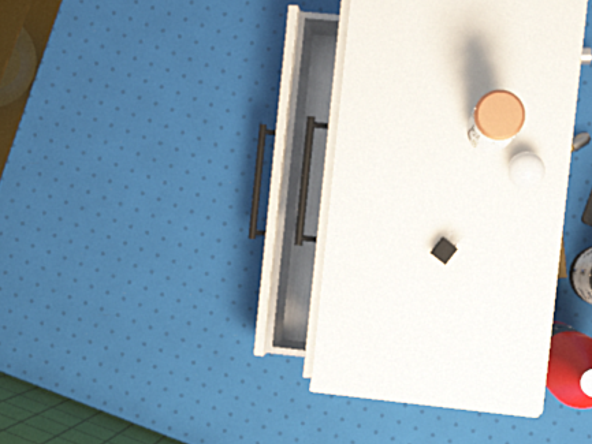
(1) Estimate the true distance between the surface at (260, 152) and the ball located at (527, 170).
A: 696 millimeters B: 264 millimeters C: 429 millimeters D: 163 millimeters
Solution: C: 429 millimeters
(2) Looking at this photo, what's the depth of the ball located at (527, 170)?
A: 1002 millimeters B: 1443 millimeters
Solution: A: 1002 millimeters
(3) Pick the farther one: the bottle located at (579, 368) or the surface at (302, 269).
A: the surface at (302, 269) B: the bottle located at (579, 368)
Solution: A: the surface at (302, 269)
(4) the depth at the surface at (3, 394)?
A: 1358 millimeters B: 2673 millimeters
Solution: A: 1358 millimeters
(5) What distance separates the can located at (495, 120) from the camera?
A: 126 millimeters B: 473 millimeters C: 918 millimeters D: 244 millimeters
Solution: C: 918 millimeters
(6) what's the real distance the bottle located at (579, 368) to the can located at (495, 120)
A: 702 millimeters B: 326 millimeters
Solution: B: 326 millimeters
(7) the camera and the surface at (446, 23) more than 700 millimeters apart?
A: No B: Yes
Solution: B: Yes
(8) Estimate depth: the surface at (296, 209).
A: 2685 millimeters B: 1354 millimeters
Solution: B: 1354 millimeters
